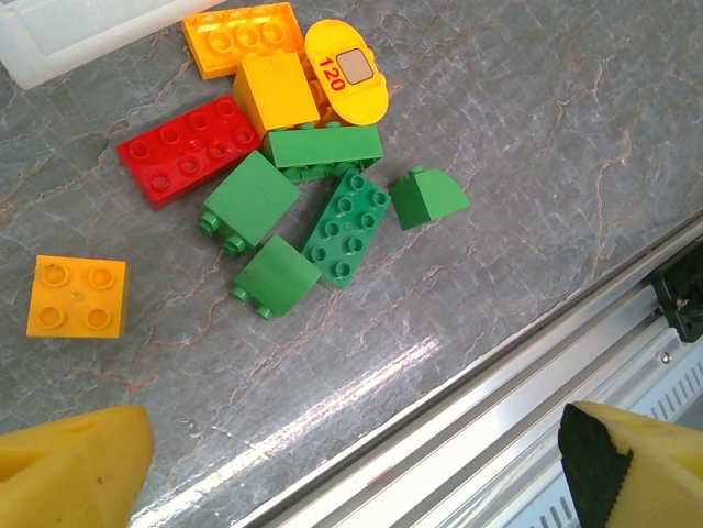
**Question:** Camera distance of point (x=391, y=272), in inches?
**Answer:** 10.7 in

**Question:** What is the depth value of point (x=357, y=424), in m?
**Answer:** 0.251 m

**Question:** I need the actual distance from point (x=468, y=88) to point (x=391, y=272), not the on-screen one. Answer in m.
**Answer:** 0.154 m

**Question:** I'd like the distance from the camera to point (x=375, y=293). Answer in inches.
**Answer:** 10.5 in

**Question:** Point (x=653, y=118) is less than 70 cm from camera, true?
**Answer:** yes

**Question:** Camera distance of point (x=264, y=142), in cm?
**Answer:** 22.5 cm

